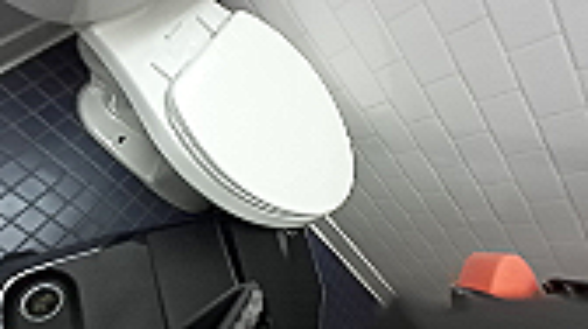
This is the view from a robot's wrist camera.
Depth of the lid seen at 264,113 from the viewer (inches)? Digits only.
24.3
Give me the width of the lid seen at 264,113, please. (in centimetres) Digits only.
40.9
